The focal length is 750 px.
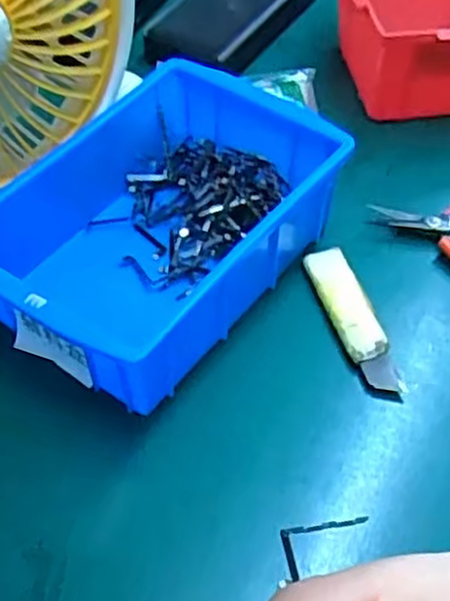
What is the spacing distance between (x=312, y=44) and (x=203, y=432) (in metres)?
0.35

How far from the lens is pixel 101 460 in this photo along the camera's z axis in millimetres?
374

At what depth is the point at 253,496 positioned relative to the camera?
0.36 metres

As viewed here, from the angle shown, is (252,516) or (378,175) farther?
(378,175)

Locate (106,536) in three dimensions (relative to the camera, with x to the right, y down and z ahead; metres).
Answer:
(-0.057, 0.114, 0.350)

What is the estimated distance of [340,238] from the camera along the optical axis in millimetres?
473

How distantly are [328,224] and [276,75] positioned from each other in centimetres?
15.2

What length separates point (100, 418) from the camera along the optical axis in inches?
15.33

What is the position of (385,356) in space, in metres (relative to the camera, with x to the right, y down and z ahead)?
(0.088, 0.031, 0.411)

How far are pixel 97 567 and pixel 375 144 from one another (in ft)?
1.14

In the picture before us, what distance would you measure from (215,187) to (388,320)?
13.4cm

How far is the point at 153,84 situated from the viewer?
481mm

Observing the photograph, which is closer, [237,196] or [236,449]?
[236,449]

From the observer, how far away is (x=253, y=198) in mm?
466

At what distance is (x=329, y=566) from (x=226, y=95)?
283 millimetres

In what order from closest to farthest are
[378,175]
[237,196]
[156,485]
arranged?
1. [156,485]
2. [237,196]
3. [378,175]

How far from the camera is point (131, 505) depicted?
1.181ft

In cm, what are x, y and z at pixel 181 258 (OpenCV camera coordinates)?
(-2.6, -2.4, 45.5)

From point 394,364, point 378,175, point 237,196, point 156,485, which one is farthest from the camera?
point 378,175

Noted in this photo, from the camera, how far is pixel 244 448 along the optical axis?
381 millimetres

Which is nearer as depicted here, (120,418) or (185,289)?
(120,418)

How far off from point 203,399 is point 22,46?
0.22 m

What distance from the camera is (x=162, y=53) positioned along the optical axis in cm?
60.3
